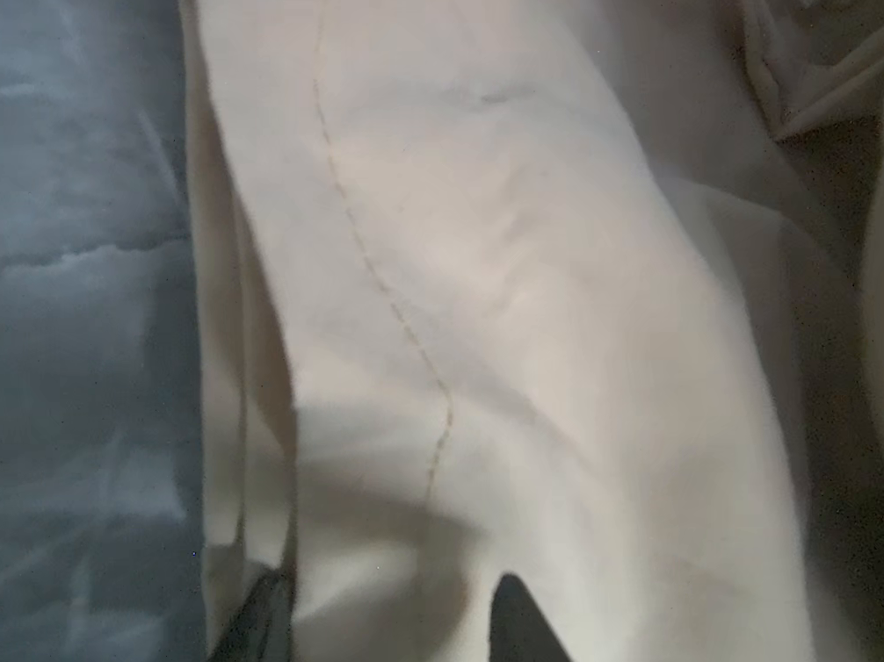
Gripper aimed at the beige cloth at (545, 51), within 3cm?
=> No
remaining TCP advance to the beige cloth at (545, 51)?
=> Around 7.2cm
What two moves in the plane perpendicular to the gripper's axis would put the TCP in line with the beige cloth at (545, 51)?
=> 3.5cm to the right, 7.1cm up
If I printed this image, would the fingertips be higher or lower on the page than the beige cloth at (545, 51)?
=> Lower
